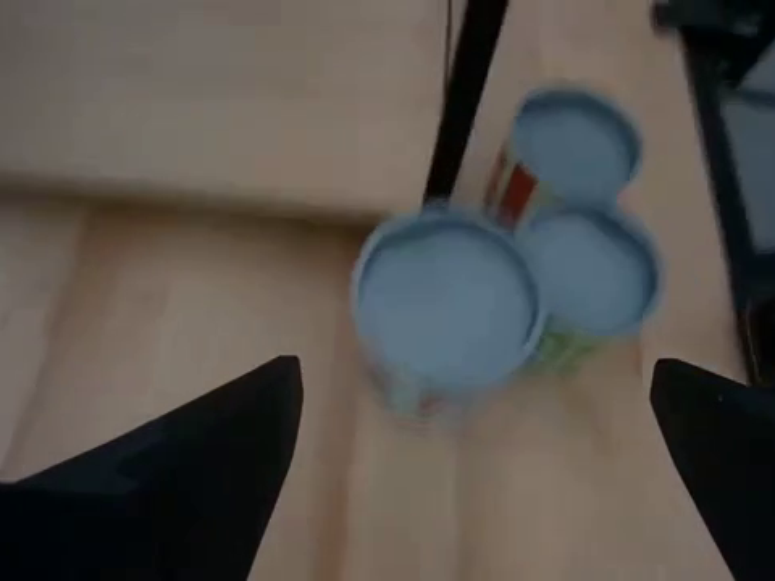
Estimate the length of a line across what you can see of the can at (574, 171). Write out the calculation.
Actual size ≈ 5.6 cm
Opposite edges: (506, 140), (618, 191)
Size in pixels = √((618 - 506)² + (191 - 140)²) = 123 px
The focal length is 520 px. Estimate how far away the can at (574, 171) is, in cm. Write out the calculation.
Distance = focal length × actual size / size in pixels = 520 × 5.6 / 123 = 23.7 cm
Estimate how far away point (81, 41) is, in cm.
24.3
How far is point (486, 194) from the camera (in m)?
0.29
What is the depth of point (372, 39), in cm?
26.5
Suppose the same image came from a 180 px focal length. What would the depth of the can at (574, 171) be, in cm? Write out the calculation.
Distance = focal length × actual size / size in pixels = 180 × 5.6 / 123 = 8.2 cm
